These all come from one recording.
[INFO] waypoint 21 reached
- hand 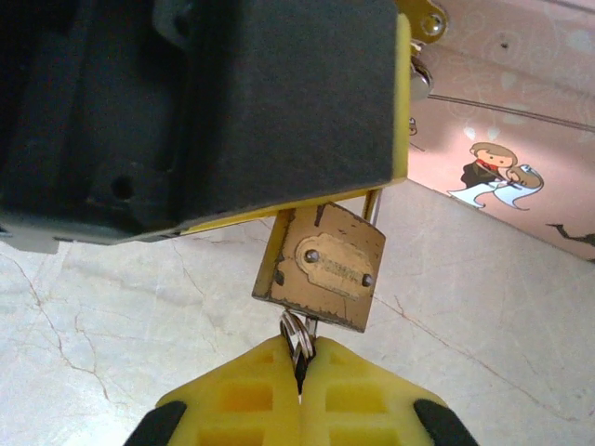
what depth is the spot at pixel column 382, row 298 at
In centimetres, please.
In this image, the depth of the spot at pixel column 382, row 298 is roughly 13.8 cm.
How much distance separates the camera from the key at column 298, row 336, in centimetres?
The distance from the camera to the key at column 298, row 336 is 8.7 cm.
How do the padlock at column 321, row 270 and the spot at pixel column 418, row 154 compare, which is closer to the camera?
Comparing how far the padlock at column 321, row 270 and the spot at pixel column 418, row 154 are from the camera, the nearer is the padlock at column 321, row 270.
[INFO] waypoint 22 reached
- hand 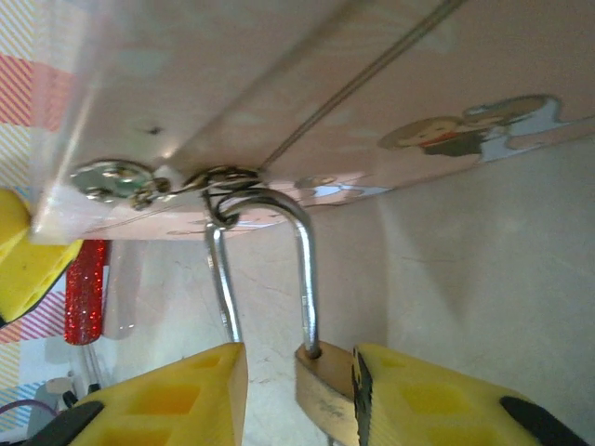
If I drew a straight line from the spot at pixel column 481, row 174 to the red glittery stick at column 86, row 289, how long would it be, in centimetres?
Going straight from the spot at pixel column 481, row 174 to the red glittery stick at column 86, row 289 covers 43.8 cm.
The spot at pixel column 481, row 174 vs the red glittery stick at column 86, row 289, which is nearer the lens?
Depth-wise, of the spot at pixel column 481, row 174 and the red glittery stick at column 86, row 289, the nearer is the spot at pixel column 481, row 174.
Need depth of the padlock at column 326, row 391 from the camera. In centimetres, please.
Looking through the camera, the padlock at column 326, row 391 is about 9.7 cm away.
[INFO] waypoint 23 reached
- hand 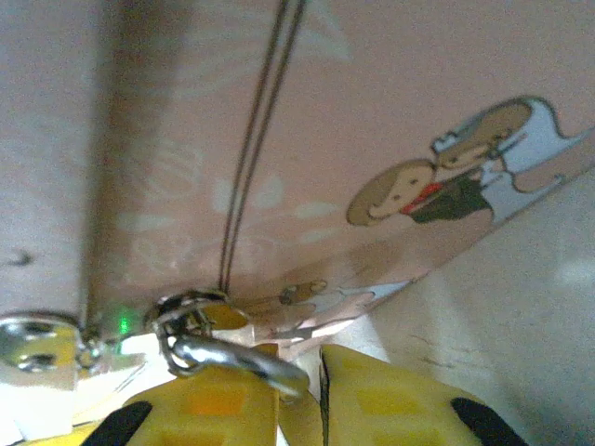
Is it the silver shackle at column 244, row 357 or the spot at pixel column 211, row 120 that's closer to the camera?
Out of the silver shackle at column 244, row 357 and the spot at pixel column 211, row 120, closest to the camera is the spot at pixel column 211, row 120.
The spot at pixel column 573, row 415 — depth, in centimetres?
The distance from the camera to the spot at pixel column 573, row 415 is 6.1 cm.
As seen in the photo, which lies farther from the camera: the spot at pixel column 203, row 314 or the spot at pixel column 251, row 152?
Ranking the spot at pixel column 203, row 314 and the spot at pixel column 251, row 152 by depth, the farther comes out as the spot at pixel column 203, row 314.
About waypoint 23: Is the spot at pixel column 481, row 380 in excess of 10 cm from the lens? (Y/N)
N.
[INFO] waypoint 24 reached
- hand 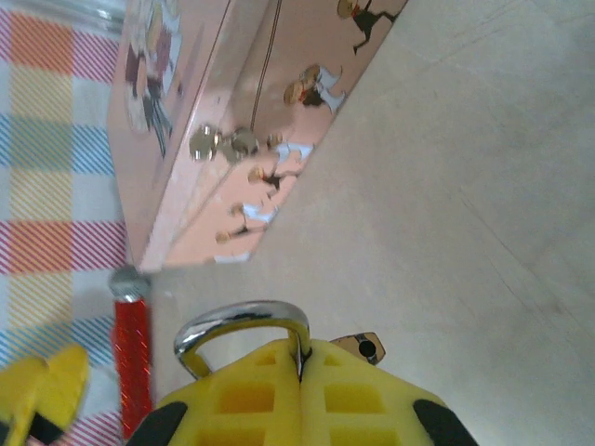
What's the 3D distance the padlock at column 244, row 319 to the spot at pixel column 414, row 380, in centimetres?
The direct distance between the padlock at column 244, row 319 and the spot at pixel column 414, row 380 works out to 14.2 cm.
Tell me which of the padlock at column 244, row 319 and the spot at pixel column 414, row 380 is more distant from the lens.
Between the padlock at column 244, row 319 and the spot at pixel column 414, row 380, the object deeper in the scene is the spot at pixel column 414, row 380.
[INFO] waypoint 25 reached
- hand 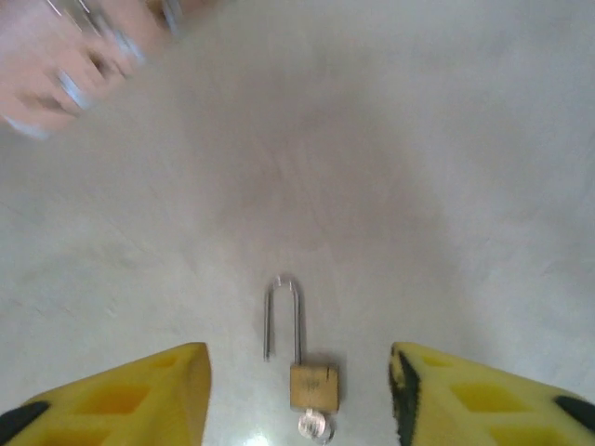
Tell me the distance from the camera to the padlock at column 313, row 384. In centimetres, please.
The distance between the lens and the padlock at column 313, row 384 is 21.9 cm.
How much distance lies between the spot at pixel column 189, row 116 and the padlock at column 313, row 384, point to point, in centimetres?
The 3D distance between the spot at pixel column 189, row 116 and the padlock at column 313, row 384 comes to 20.8 cm.
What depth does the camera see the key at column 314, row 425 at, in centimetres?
From the lens, the key at column 314, row 425 is about 22.6 cm away.
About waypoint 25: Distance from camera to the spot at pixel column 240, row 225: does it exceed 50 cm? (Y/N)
N.
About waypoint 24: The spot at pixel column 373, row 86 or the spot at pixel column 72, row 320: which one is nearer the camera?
In the depth comparison of the spot at pixel column 373, row 86 and the spot at pixel column 72, row 320, the closer one is the spot at pixel column 373, row 86.
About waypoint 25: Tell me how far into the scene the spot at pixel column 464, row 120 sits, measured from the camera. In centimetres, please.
The spot at pixel column 464, row 120 is at a depth of 22.8 cm.
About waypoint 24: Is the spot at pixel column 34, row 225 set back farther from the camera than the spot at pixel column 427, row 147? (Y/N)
Y.
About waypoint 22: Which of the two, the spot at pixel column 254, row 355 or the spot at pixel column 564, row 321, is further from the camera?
Of the spot at pixel column 254, row 355 and the spot at pixel column 564, row 321, the one farther from the camera is the spot at pixel column 254, row 355.
